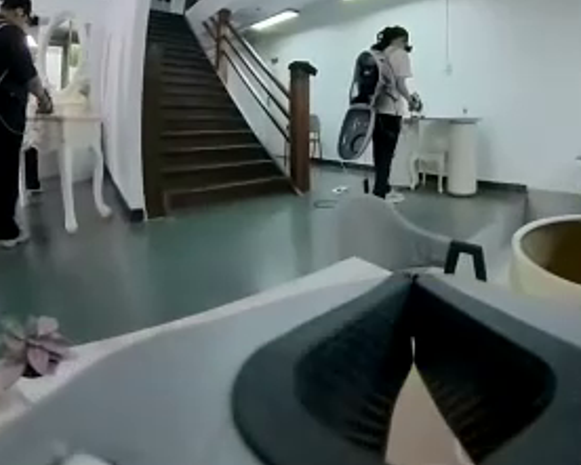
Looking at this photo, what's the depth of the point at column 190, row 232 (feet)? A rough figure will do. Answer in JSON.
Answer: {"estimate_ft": 8}
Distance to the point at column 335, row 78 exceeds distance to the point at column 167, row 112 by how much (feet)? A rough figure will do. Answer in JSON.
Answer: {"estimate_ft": 2}
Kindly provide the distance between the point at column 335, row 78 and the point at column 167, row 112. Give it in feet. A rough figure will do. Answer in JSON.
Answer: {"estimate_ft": 7}
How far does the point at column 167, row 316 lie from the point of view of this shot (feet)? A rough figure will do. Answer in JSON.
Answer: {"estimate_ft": 5}
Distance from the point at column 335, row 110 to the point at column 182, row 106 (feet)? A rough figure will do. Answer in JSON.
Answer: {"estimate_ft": 6}
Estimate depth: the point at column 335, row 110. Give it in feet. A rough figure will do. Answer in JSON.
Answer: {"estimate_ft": 13}
